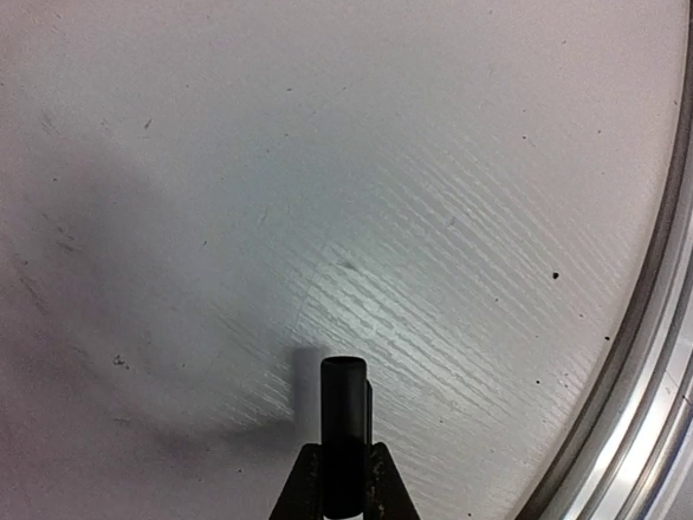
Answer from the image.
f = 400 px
Please report the distance between the lens and the short black cap seen at [343, 420]. I need it in mm. A rough figure will do.
88
I'm trying to figure out how much farther back the point at [472, 377] is than the point at [63, 273]. Any idea? I need it in mm. A rough figure will do.
30
What's the distance to the point at [309, 105] from the camera position? I need it in mm. A rough figure will do.
112
Estimate depth: the point at [390, 498]. I need it in mm. A rough figure will do.
69
What's the range from the camera to the point at [662, 472]? I need it in mm. A rough figure will do.
134
Looking at this photo, would you say the point at [682, 335] is nearer to the camera than the point at [339, 168]? True or false?
false
What's the 3D distance the short black cap seen at [343, 420] to the point at [662, 472]? I need it in mm. A rough figure will do.
173
Distance from the point at [472, 377] to the point at [339, 168]? I need it in mm. A rough figure will do.
77
